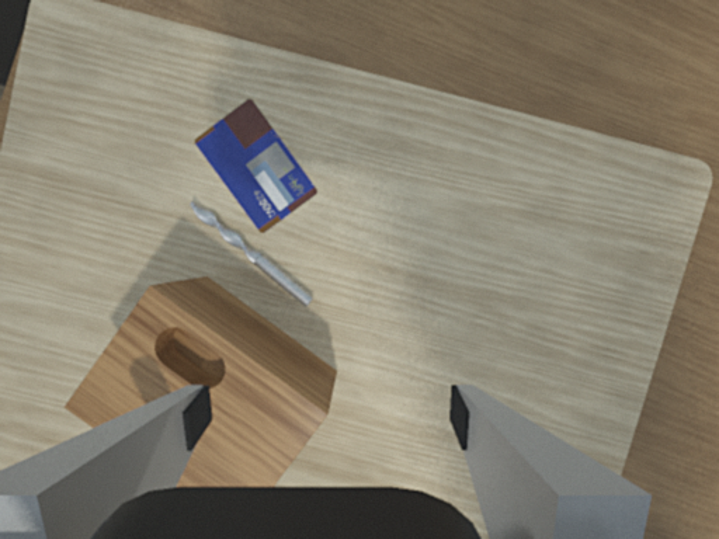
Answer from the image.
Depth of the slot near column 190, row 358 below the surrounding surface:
1.9 cm
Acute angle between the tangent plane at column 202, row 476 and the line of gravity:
90 degrees
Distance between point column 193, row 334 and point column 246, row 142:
14.6 cm
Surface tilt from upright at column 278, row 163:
90 degrees
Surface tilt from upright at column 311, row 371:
0 degrees
